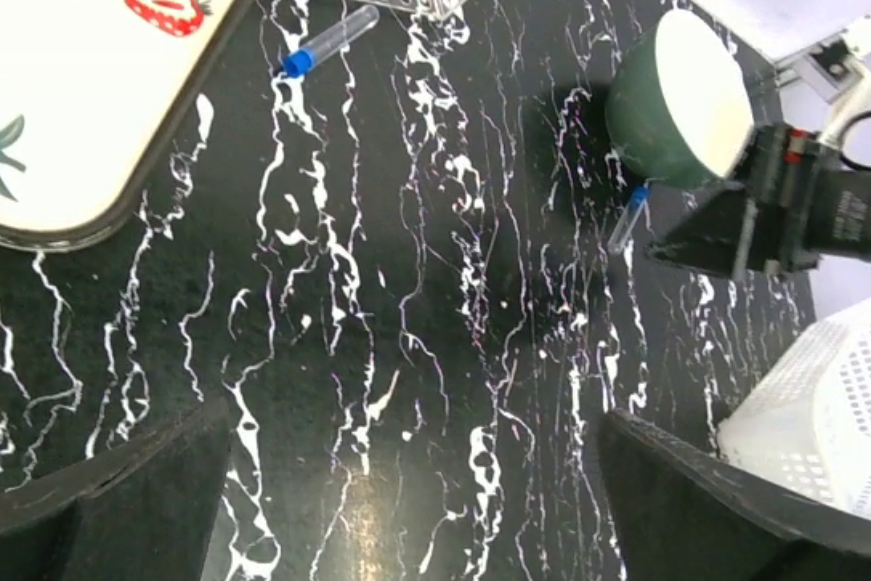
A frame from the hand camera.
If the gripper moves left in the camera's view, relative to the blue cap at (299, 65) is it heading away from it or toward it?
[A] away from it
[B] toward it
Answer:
B
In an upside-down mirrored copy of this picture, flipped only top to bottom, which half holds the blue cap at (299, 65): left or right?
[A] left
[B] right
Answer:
A
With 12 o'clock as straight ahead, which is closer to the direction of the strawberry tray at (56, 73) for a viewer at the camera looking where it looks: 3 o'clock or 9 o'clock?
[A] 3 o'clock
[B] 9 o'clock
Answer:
B
